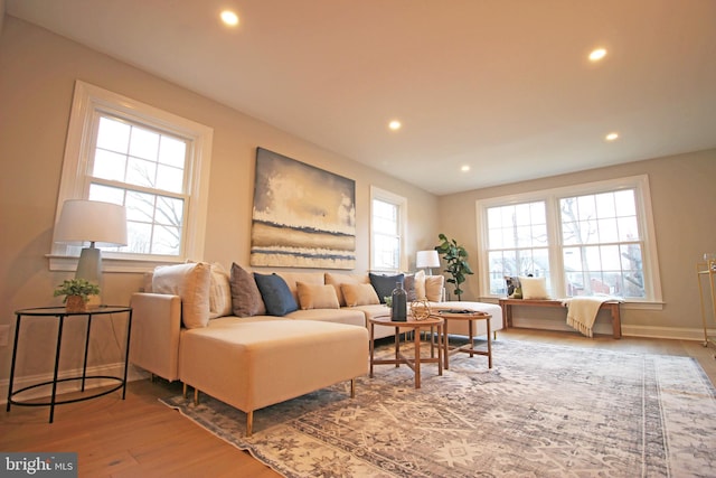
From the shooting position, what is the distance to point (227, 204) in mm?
3328

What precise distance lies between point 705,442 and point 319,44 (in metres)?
3.24

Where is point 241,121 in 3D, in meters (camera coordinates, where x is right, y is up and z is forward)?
(-1.24, 1.24, 3.53)

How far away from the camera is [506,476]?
1.27 metres

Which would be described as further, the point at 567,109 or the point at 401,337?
the point at 401,337

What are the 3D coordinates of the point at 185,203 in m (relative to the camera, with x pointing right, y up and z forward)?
(-1.60, 0.33, 3.08)

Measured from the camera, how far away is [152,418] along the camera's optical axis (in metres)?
1.85

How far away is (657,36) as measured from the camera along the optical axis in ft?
7.99

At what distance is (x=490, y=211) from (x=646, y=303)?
8.94 feet

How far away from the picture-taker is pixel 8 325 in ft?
6.95

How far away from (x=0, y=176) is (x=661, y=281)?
7164 millimetres

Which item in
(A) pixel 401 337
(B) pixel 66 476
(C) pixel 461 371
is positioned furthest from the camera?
(A) pixel 401 337

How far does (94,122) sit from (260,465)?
275 centimetres

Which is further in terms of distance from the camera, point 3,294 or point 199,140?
point 199,140

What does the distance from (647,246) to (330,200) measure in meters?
4.64

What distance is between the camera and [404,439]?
158cm

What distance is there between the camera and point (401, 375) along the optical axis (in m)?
2.65

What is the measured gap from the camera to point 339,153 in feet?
15.4

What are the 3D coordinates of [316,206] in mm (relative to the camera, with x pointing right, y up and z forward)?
(-532, 411, 4223)

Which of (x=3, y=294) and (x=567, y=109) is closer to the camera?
(x=3, y=294)

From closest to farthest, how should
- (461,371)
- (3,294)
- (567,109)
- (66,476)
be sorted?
(66,476) → (3,294) → (461,371) → (567,109)

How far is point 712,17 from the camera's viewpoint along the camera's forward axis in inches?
89.1

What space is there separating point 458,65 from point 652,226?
419 cm
